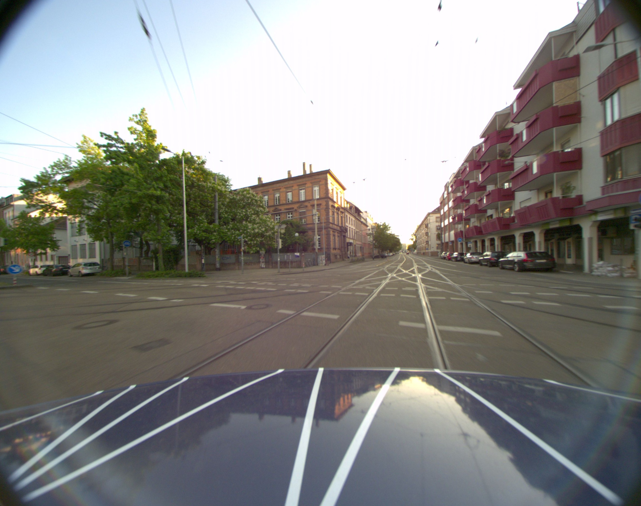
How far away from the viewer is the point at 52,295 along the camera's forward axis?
11.3 metres

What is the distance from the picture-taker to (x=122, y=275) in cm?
2255

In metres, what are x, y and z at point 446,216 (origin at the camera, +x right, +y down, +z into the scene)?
(31.06, -9.67, 56.04)

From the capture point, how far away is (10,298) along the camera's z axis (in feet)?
35.7

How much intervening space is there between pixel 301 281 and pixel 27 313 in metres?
10.8

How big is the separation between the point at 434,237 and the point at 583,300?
259ft

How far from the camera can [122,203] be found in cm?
1640

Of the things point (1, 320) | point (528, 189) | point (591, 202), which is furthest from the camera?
point (528, 189)

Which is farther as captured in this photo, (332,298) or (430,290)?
(430,290)

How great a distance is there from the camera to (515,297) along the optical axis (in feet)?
25.4

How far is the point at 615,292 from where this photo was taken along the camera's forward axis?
318 inches

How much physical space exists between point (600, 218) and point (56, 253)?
69145 millimetres

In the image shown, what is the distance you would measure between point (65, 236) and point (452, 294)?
6228cm

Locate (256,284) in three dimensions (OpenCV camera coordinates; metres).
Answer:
(-3.85, 1.71, 13.21)

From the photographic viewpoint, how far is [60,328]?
5.69m

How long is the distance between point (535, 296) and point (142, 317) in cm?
1273

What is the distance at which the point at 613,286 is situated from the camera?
9510 mm

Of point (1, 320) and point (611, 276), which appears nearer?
point (1, 320)

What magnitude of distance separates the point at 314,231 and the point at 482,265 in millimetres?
23992

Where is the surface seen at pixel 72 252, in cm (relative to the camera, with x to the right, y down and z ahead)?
(-4210, -58, 3795)

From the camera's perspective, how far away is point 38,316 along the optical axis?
23.5ft

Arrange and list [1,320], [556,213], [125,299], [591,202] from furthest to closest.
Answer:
[556,213]
[591,202]
[125,299]
[1,320]
